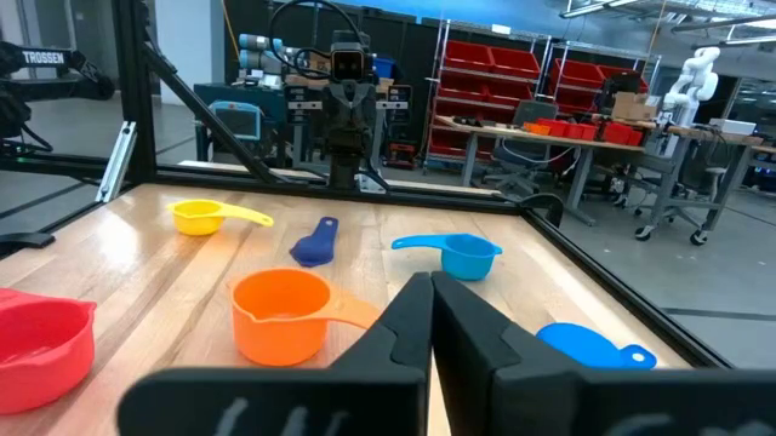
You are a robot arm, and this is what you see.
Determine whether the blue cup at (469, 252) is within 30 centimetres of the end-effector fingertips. nope
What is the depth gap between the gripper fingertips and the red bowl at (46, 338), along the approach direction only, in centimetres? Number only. 15.0
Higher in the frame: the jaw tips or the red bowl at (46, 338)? the jaw tips
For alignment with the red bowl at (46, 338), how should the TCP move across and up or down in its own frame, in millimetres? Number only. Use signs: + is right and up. [-273, -133]
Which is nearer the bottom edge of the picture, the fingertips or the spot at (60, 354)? the spot at (60, 354)
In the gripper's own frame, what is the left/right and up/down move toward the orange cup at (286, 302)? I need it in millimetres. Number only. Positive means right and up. [-108, -147]
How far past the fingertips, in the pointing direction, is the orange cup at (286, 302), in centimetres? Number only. 22.5
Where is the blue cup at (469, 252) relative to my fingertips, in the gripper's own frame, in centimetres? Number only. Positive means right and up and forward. [9.6, -16.7, 37.9]
